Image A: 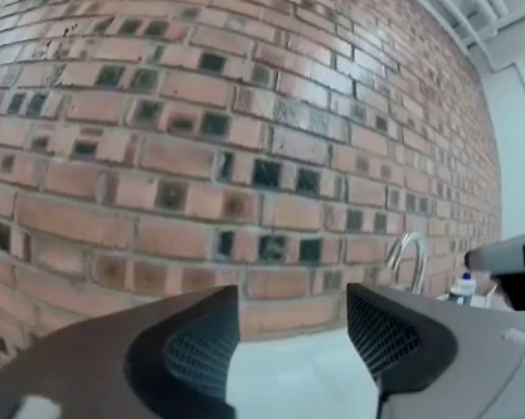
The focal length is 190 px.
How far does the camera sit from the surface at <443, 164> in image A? It's about 46.2 cm away.
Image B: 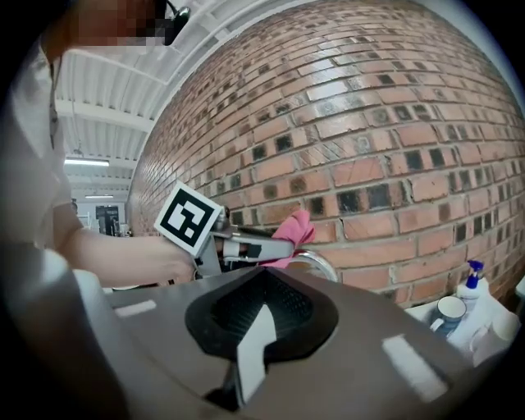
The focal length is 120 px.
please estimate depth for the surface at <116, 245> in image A About 25.9 cm from the camera.
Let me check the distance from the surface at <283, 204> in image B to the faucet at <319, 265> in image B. approx 16.7 cm
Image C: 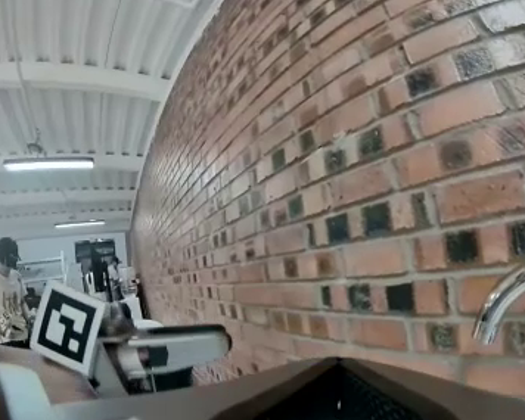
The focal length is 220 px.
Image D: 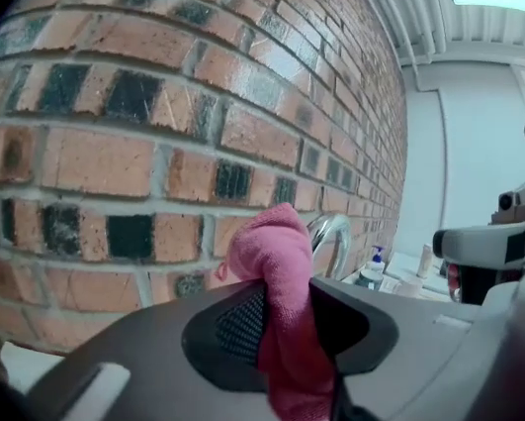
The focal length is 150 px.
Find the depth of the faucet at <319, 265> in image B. I'd say 19.5 cm.
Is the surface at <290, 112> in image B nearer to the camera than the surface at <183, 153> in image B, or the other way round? The surface at <290, 112> in image B is nearer the lens.
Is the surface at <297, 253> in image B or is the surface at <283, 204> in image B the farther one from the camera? The surface at <283, 204> in image B.
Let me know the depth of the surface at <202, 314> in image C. Roughly 100.4 cm.
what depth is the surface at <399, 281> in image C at Its depth is about 26.3 cm.
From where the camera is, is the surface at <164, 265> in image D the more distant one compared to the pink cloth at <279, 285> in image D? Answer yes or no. yes
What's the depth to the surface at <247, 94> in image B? I'd say 36.3 cm.
